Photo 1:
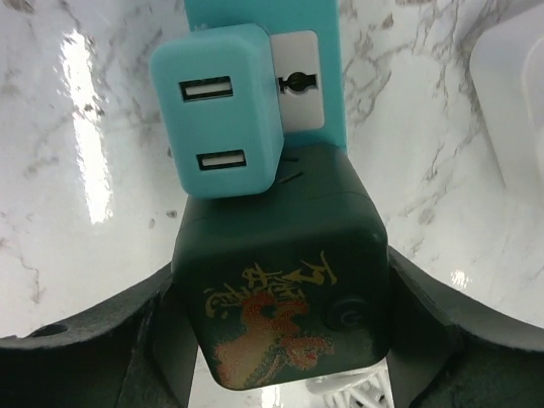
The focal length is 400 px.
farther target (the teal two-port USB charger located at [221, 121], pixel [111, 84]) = pixel [111, 84]
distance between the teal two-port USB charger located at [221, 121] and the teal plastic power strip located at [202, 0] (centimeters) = 5
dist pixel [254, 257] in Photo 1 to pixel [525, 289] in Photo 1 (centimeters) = 32
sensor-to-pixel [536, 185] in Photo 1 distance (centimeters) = 23
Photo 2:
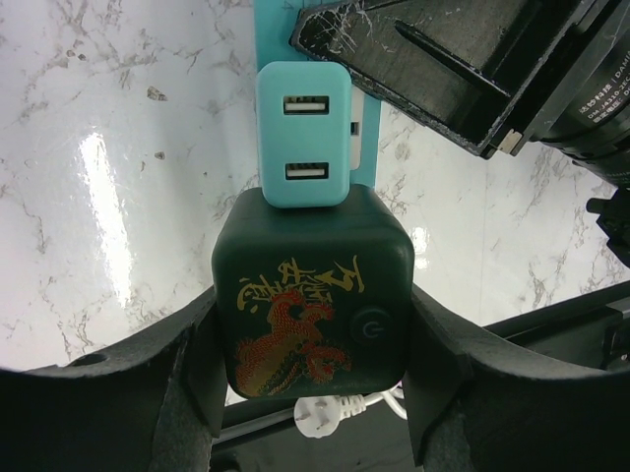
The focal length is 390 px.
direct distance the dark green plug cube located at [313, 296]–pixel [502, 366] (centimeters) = 5
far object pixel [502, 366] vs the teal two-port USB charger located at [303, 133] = teal two-port USB charger located at [303, 133]
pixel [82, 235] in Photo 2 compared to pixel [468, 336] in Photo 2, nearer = pixel [468, 336] in Photo 2
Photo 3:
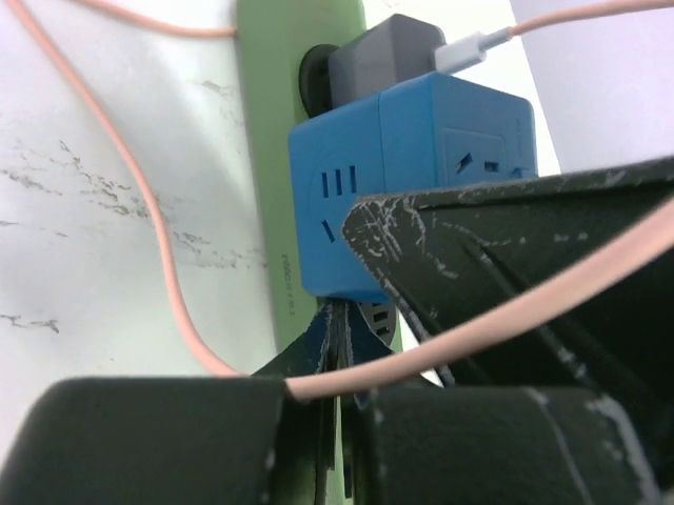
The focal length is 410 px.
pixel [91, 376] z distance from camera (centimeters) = 13
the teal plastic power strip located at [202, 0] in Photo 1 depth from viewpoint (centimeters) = 12
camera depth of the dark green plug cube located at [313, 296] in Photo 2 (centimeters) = 11
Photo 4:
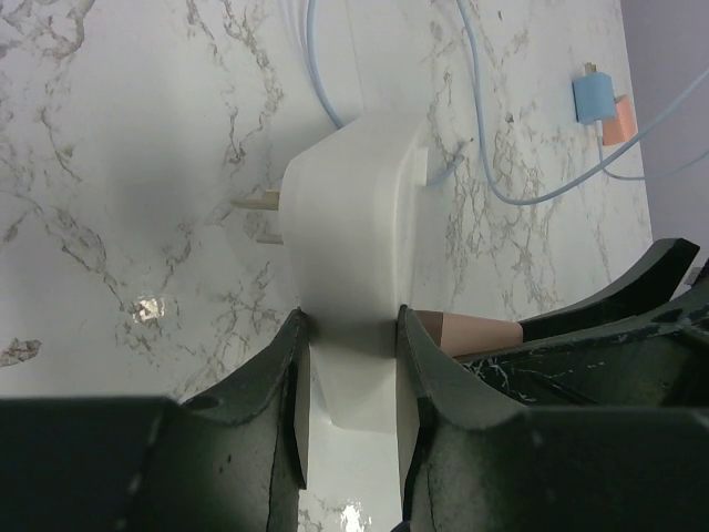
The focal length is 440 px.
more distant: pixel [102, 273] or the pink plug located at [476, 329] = pink plug located at [476, 329]
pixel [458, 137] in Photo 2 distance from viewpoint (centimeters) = 15
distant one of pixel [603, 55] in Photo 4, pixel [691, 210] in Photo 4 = pixel [691, 210] in Photo 4
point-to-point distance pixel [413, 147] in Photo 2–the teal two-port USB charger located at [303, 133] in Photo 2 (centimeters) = 19
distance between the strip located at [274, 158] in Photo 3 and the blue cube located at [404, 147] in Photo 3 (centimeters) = 7
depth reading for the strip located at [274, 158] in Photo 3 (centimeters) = 16
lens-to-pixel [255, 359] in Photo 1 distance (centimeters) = 11
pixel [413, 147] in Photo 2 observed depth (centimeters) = 28
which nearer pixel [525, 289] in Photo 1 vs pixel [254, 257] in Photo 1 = pixel [254, 257] in Photo 1
